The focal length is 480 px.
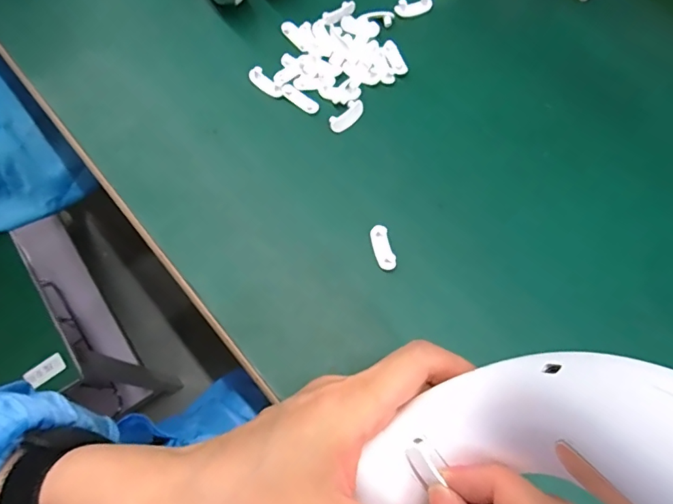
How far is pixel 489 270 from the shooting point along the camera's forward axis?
0.278 metres

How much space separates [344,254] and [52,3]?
11.60 inches

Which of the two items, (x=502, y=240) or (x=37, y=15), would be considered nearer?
(x=502, y=240)

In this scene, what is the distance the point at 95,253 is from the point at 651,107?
107.3 cm

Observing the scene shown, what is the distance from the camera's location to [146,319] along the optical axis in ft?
3.361

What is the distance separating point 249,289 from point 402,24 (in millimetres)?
219

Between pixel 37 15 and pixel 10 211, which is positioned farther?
pixel 10 211

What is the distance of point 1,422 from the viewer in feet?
0.667

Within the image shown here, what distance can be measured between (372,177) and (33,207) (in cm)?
45.9

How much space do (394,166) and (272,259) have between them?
0.097 m

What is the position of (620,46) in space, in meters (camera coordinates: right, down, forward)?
(0.202, -0.146, 0.341)

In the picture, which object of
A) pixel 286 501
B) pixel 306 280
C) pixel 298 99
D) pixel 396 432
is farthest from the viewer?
pixel 298 99

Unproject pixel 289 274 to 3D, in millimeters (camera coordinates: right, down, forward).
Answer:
(-28, 13, 284)

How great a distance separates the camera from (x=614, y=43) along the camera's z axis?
0.341m

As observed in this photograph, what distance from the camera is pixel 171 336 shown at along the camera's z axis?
100.2cm

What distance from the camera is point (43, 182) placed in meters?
0.553

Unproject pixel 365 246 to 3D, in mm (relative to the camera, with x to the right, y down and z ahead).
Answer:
(17, -3, 286)

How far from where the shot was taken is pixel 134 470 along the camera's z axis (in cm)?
18.9

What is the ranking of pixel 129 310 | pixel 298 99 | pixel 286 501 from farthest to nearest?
1. pixel 129 310
2. pixel 298 99
3. pixel 286 501

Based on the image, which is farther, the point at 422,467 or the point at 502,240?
the point at 502,240

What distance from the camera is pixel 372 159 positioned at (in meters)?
0.307

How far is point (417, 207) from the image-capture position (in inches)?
11.60

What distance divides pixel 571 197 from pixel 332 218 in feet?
0.477
